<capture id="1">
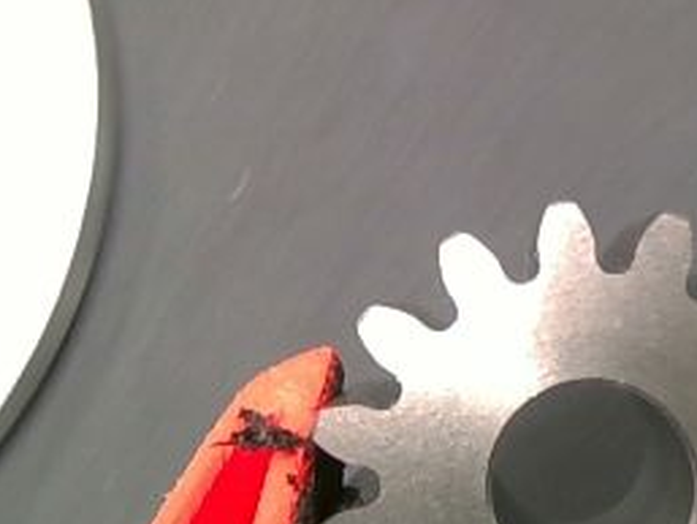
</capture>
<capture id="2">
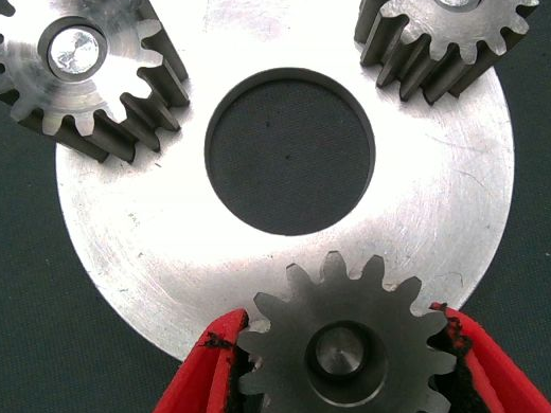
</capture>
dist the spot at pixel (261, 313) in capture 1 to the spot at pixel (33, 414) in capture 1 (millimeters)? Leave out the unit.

35

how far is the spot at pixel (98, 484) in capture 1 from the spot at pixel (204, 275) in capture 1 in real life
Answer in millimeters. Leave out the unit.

32

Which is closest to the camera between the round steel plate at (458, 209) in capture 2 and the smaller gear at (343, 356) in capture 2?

smaller gear

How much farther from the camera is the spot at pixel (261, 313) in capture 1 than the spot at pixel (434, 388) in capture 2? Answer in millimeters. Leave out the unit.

80

